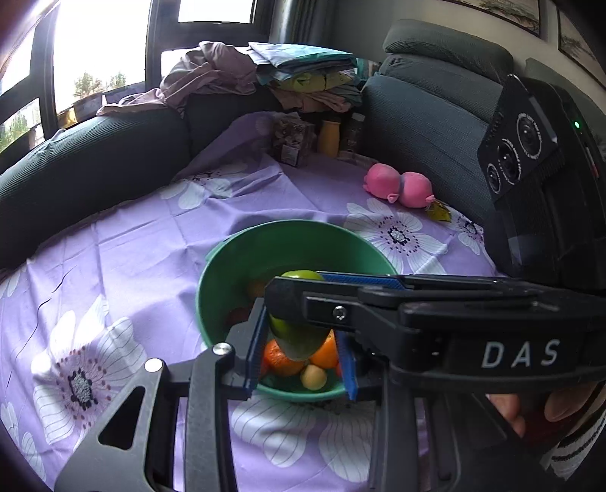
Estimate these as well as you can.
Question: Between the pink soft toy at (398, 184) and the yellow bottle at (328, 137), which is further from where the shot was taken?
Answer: The yellow bottle

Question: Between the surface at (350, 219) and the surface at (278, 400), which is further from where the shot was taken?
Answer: The surface at (350, 219)

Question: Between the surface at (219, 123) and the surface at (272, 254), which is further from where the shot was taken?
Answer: The surface at (219, 123)

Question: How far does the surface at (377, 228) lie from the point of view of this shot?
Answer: Approximately 0.432 meters

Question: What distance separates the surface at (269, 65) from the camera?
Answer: Approximately 0.481 meters

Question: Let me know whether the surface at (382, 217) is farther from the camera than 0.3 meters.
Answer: Yes

